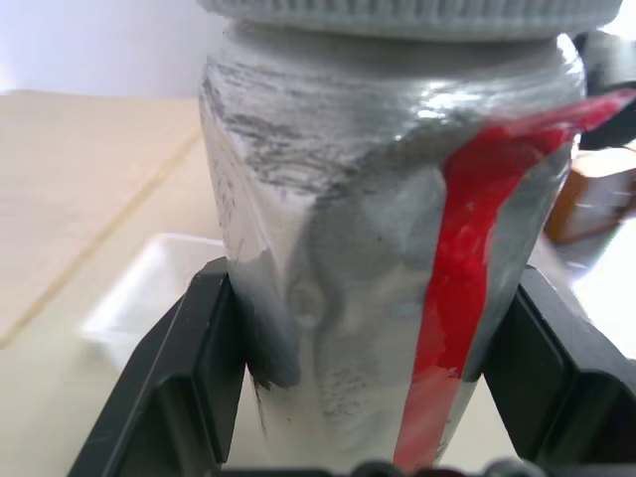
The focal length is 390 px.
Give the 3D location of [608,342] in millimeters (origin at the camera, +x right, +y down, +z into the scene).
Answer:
(46, 16, 62)

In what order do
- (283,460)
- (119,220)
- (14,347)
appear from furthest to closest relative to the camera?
(119,220)
(14,347)
(283,460)

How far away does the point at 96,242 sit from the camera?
11.74 inches

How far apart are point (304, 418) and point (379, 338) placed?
26mm

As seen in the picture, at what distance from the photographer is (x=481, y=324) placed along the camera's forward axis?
0.065 meters

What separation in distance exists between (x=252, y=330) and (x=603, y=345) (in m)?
0.058

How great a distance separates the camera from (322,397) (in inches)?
2.72

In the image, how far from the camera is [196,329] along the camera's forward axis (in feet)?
0.211

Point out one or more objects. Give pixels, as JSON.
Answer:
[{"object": "box", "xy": [140, 299]}, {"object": "jar", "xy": [397, 258]}]

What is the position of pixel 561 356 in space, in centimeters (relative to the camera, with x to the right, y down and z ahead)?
(3.8, 1.8, 6.0)

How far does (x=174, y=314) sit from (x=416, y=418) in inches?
1.95

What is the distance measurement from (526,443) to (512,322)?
21 mm

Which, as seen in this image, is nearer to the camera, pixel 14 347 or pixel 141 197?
pixel 14 347

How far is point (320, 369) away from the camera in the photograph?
0.213 ft

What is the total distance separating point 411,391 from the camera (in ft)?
0.227

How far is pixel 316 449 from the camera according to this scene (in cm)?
7.9

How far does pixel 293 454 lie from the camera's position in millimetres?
84

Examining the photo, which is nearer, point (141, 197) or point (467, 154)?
point (467, 154)
